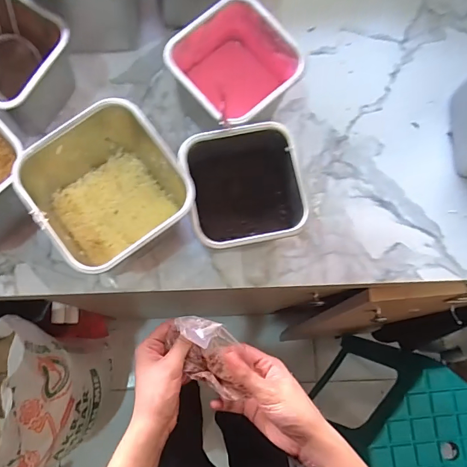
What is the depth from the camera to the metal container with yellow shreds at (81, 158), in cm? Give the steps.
Edge pixels: (39, 227), (164, 139)
Actual span across the line of sight ≈ 16.2 cm
Span in the image = √((164 − 39)² + (227 − 139)²) = 153 px
Focal length ≈ 400 px
Depth = focal length × actual span / span in the image = 400 × 16.2 / 153 = 42.4 cm
